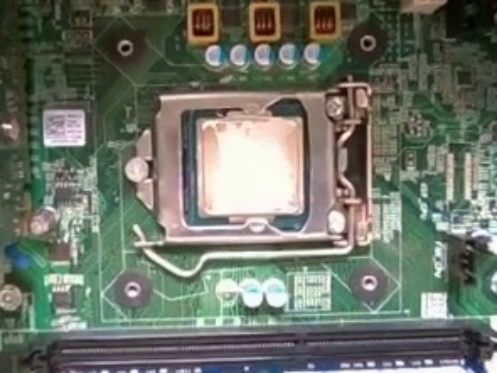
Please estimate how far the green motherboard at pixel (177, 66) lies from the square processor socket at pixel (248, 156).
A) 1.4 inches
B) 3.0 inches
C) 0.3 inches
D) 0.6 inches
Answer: A) 1.4 inches
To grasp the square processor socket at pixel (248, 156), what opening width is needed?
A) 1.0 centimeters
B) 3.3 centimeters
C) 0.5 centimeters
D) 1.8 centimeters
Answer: B) 3.3 centimeters
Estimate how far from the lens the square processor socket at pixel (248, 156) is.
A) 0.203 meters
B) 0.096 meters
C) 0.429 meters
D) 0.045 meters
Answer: A) 0.203 meters
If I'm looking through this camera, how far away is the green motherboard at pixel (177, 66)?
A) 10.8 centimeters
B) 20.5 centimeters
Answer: B) 20.5 centimeters
